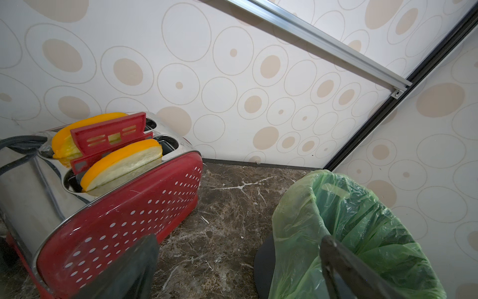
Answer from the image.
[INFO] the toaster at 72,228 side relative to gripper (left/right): Left.
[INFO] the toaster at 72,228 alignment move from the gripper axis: Left 0.170 metres and down 0.058 metres.
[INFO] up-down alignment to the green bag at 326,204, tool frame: Down 0.170 metres.
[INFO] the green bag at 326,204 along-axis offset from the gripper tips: 0.203 metres.
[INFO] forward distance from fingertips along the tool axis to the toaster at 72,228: 0.056 metres.
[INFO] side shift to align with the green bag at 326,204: Right 0.189 metres.
